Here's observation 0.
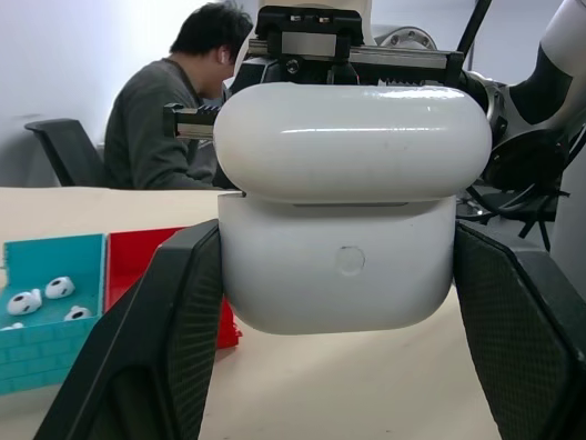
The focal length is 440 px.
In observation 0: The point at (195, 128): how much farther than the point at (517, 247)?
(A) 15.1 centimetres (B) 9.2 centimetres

B

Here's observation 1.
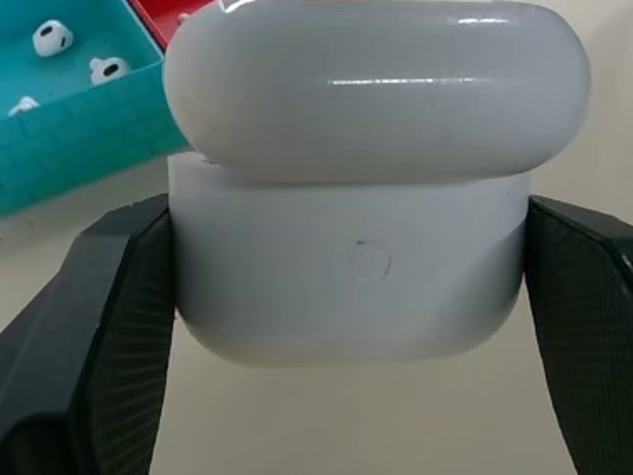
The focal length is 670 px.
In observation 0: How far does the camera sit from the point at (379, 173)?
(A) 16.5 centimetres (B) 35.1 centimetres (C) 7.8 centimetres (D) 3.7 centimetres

C

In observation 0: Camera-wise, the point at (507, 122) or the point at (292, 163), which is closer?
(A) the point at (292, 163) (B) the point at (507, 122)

A

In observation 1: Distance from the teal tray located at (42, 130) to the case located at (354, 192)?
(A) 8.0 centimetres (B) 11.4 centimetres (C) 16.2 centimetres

C

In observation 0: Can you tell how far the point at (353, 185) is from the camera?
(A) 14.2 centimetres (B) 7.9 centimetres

B

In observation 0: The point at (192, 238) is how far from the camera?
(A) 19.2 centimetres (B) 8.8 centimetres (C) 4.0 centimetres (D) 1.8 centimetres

B

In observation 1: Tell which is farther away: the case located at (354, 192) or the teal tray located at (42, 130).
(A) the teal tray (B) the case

A

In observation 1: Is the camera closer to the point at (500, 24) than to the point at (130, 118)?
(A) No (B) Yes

B

